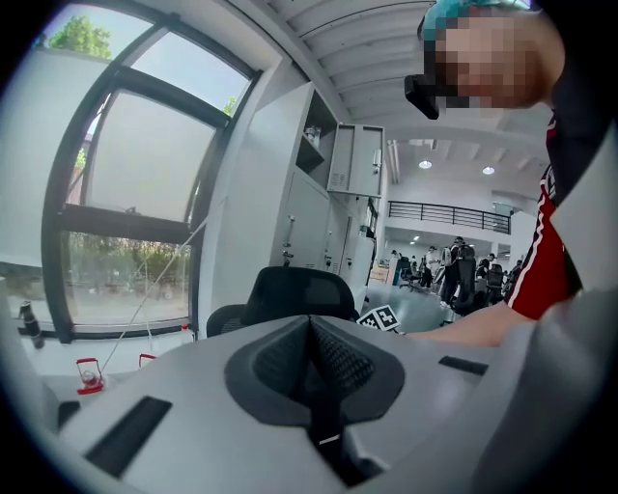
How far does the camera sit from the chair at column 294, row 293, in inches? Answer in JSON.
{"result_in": 16.3}

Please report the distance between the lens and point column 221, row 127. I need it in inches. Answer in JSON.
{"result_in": 31.9}

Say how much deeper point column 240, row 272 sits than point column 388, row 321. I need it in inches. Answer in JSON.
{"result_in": 7.2}

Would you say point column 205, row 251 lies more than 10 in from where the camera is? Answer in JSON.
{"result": true}

